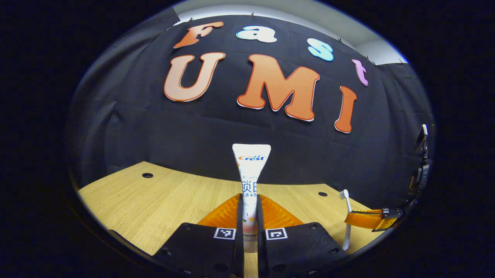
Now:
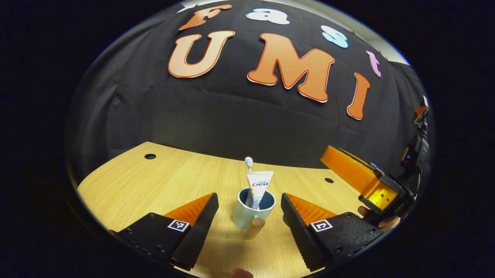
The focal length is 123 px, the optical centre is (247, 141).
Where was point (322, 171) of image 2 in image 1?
[315, 186]
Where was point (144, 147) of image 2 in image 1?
[141, 167]
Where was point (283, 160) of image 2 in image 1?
[275, 178]
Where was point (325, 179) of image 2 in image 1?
[319, 193]
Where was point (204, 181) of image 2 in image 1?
[199, 200]
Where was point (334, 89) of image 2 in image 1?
[320, 106]
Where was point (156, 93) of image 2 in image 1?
[153, 114]
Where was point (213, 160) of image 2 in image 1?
[207, 181]
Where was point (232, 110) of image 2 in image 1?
[224, 133]
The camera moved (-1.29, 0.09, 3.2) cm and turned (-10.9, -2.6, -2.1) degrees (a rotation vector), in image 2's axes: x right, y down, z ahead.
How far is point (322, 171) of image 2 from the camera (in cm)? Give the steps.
In image 1: (315, 186)
Lens distortion: too large to triangulate
Estimated depth ≈ 62.0 cm
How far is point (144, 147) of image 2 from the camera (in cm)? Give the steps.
In image 1: (141, 167)
Lens distortion: too large to triangulate
Estimated depth ≈ 50.7 cm
